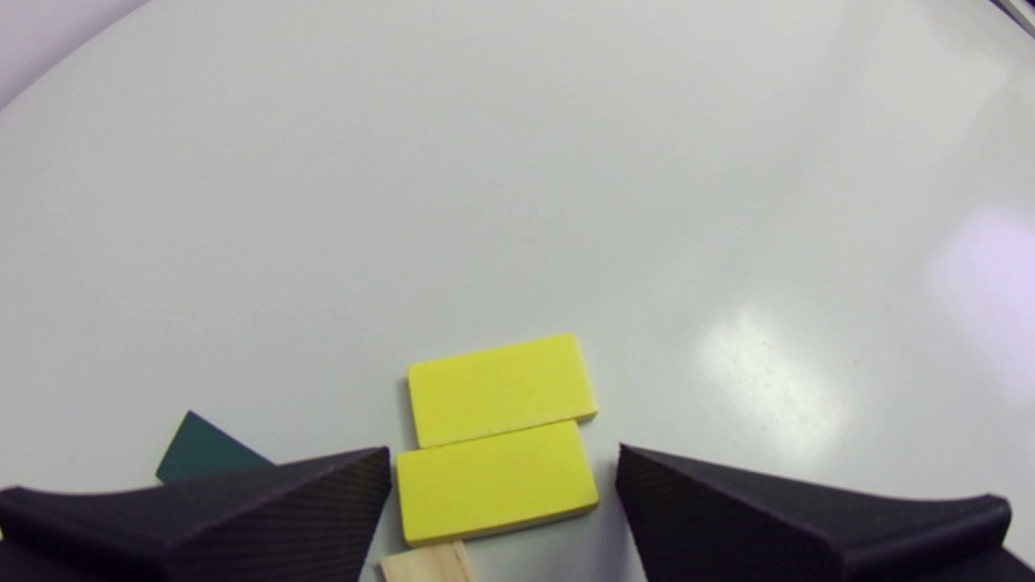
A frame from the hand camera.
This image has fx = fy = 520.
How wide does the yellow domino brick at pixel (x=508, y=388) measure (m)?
0.020m
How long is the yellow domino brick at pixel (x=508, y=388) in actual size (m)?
0.041m
